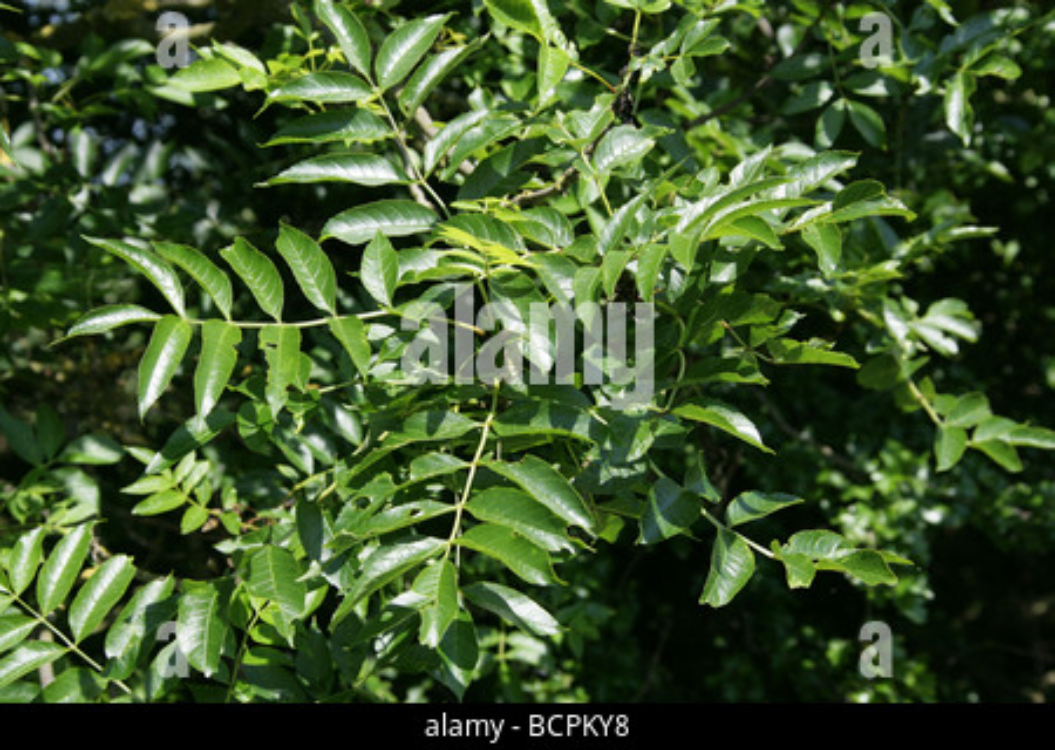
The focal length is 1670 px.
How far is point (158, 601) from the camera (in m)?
0.912
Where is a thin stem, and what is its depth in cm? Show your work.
Pixel: (472, 476)
Edges: (446, 556), (498, 383)
Apparent span = sqrt((498 - 446)^2 + (556 - 383)^2) = 181 px
Physical span ≈ 8.6 cm
Depth = focal length * physical span / apparent span = 1670 * 8.6 / 181 = 79.3 cm
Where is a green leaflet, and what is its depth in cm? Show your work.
Pixel: (343, 172)
Edges: (266, 183), (404, 172)
Apparent span = sqrt((404 - 266)^2 + (183 - 172)^2) = 138 px
Physical span ≈ 7.2 cm
Depth = focal length * physical span / apparent span = 1670 * 7.2 / 138 = 87.1 cm
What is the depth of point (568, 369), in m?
0.812
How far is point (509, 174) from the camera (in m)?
0.886
